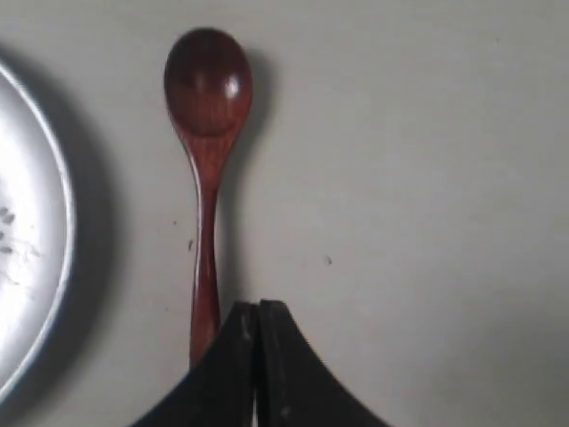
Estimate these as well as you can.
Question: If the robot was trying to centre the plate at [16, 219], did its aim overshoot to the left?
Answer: no

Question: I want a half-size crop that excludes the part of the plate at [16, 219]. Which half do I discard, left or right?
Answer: left

